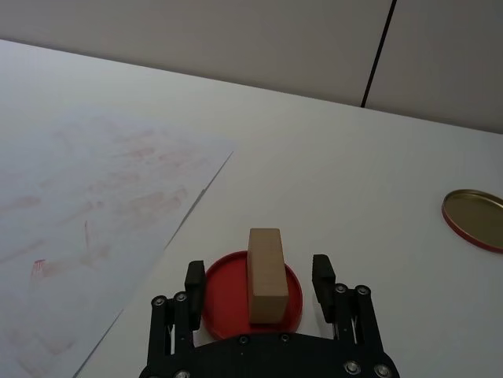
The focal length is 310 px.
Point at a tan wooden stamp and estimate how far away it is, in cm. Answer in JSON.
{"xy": [266, 272], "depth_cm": 17.5}
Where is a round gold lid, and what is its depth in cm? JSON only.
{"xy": [473, 218], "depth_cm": 25.5}
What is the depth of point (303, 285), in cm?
21.1
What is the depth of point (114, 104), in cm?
37.5
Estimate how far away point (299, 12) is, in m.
0.349
